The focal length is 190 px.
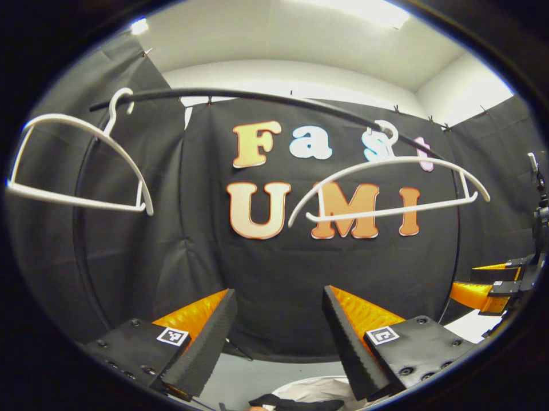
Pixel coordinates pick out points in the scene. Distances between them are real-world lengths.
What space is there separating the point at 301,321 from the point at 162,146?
127.2cm

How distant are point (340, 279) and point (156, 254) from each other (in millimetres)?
867

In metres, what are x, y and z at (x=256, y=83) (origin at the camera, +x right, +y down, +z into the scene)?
(-0.161, -1.180, 1.228)

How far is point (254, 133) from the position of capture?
3.096ft

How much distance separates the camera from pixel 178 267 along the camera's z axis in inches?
29.57

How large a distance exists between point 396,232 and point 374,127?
73.3cm

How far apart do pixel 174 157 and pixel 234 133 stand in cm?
37.0

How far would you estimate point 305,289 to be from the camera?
31.15 inches

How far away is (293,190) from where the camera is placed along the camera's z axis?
0.827 metres

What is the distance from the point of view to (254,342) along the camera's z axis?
82.6cm

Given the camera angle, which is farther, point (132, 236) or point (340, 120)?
point (340, 120)

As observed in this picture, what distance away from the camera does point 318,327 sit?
2.573ft

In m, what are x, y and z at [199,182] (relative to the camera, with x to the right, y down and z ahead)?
(-0.397, -0.140, 0.909)

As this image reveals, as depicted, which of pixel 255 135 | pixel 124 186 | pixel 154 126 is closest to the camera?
pixel 124 186

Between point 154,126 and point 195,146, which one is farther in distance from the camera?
point 195,146

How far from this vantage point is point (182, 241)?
818 mm

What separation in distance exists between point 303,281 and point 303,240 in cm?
22.9

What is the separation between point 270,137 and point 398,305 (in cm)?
133.7

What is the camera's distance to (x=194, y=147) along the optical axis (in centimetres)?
94.1

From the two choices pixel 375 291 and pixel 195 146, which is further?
pixel 195 146

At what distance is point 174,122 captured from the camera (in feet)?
2.876

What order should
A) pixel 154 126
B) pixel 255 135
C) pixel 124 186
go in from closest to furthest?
pixel 124 186 < pixel 154 126 < pixel 255 135

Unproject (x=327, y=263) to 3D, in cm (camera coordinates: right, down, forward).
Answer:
(24.4, 30.5, 78.3)
